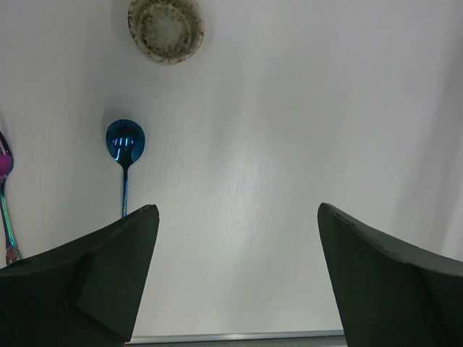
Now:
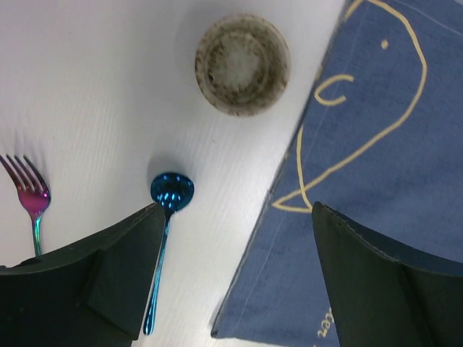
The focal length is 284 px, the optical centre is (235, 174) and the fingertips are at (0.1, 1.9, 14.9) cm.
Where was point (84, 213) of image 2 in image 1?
[47, 172]
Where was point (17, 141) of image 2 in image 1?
out of view
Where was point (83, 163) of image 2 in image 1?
[41, 122]
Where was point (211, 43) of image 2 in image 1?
[140, 11]
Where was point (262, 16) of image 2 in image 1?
out of view
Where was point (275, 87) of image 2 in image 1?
[196, 38]
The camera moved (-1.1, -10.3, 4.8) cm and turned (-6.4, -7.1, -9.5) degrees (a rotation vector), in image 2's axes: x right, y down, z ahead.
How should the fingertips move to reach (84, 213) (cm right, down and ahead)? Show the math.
Match in image 1: (47, 172)
Lens distortion: small
Without the rotation = (47, 172) rotated by (6.4, 7.1, 9.5) degrees = (97, 115)
Shift in y = 115 − 213 = -98 px
Pixels from centre = 115 − 174 = -59 px
Depth = (focal length × move down − pixels from centre × move ahead) / shift = (284 × (-10.3) − (-59) × 4.8) / (-98) = (-2925.2 − (-283.2)) / (-98) = -2642 / (-98) = 27.0 cm
Right of the camera ≈ -14.5 cm
Down from the camera ≈ 3.8 cm
From the fingertips = (right, down, depth) − fingertips = (-14.5, 3.8, 27.0) − (0.1, 1.9, 14.9) = (-14.6, 1.9, 12.1) cm
Between the fingers? no
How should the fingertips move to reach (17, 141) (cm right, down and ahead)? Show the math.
Match in image 1: out of view, so can't triangulate
Depth by eye ≈ 23.6 cm
Right of the camera ≈ -18.4 cm
Down from the camera ≈ -2.8 cm
From the fingertips = (right, down, depth) − fingertips = (-18.4, -2.8, 23.6) − (0.1, 1.9, 14.9) = (-18.5, -4.7, 8.7) cm
Between the fingers? no
